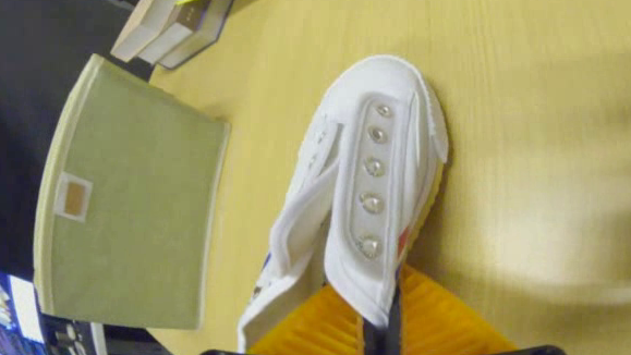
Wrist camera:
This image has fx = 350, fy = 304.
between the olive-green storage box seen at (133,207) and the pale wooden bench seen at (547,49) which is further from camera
The olive-green storage box.

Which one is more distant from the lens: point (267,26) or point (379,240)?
Point (267,26).

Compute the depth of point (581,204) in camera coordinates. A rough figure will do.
13 cm.

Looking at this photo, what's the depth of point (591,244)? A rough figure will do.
12 cm.

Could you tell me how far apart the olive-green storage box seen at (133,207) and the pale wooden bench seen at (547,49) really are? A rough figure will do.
35 cm.

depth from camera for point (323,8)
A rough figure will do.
34 cm.

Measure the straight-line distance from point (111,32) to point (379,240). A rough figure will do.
111 cm.

